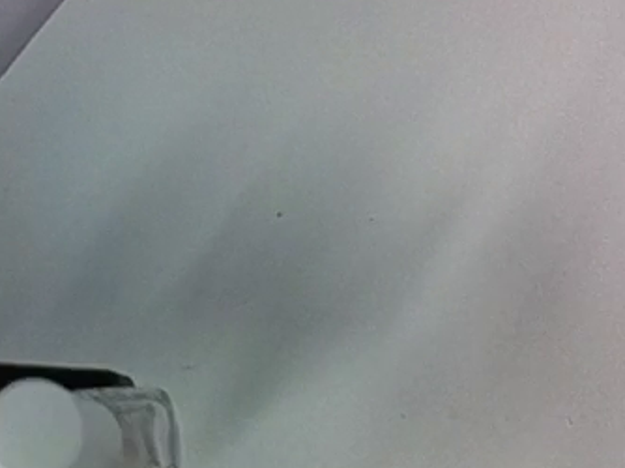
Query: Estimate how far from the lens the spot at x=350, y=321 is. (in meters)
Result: Close to 0.393 m.
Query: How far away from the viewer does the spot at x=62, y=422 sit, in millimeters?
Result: 117 mm or so.
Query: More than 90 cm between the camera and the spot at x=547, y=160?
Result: Nope.
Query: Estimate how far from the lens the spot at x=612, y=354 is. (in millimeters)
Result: The depth is 348 mm.
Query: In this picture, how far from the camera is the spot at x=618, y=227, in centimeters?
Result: 37.6 cm from the camera.
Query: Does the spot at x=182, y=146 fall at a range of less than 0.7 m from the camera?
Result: Yep.
